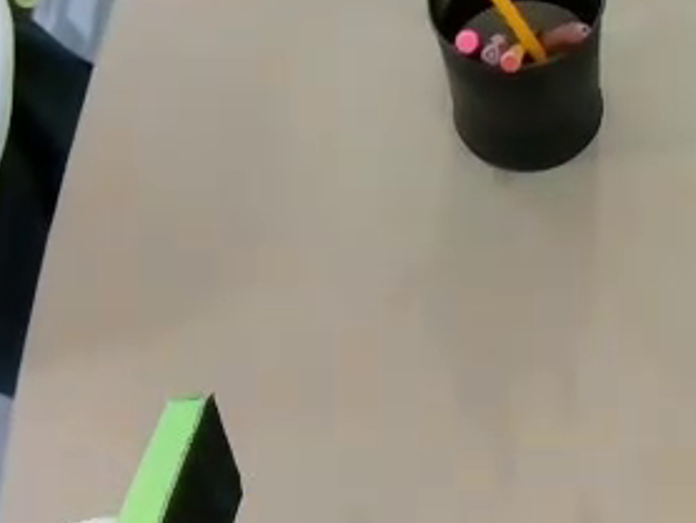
**Question:** From where this photo was taken, how far away is the point at [431, 166]?
**Answer:** ~0.487 m

**Question:** What depth would a depth sensor at the camera report for the point at [509, 519]?
**Answer:** ~0.409 m

**Question:** How far apart, point to point, are the point at [163, 203] and the point at [431, 166]?
**Answer:** ~0.156 m

